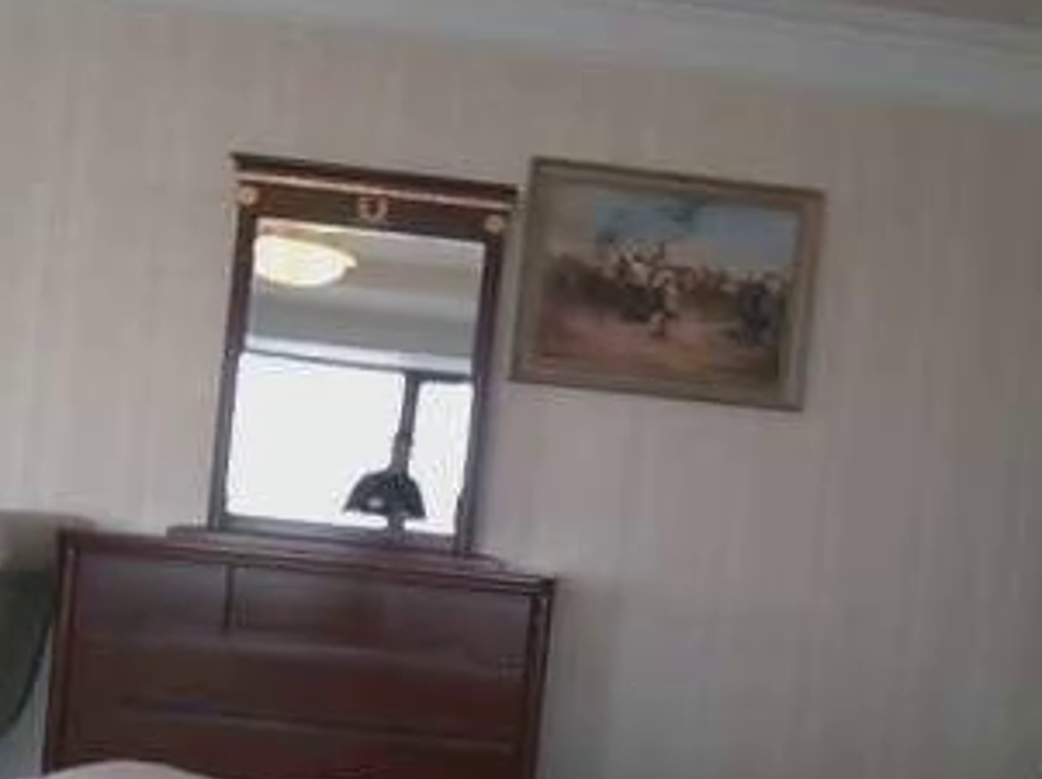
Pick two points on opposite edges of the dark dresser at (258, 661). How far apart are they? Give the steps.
Actual size ≈ 109.0 cm
Edge pixels: (57, 641), (542, 690)
Apparent size = √((542 − 57)² + (690 − 641)²) = 487 px
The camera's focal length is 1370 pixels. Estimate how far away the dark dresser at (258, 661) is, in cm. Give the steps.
Depth = focal length × actual size ÷ apparent size = 1370 × 109.0 ÷ 487 = 306.6 cm
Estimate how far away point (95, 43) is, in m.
3.418
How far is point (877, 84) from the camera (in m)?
3.577
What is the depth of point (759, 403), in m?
3.589
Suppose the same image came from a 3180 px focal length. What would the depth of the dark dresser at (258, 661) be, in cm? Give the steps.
Depth = focal length × actual size ÷ apparent size = 3180 × 109.0 ÷ 487 = 711.7 cm
